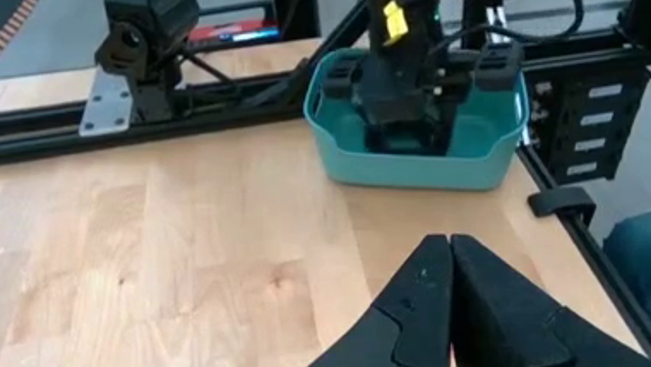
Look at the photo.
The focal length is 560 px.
please estimate depth for the point at (170, 172)
Give it in m.
=> approx. 0.585 m
How far back from the lens is the teal tray seen at (417, 168)? Give it in m.
=> approx. 0.507 m
Depth estimate for the point at (365, 172), please. Give it in m.
=> approx. 0.521 m
